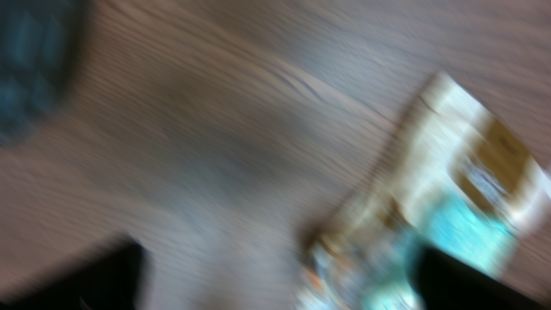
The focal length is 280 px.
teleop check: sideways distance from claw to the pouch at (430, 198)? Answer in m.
0.115 right

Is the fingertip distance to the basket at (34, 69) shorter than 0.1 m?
No

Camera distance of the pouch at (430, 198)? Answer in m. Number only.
0.206

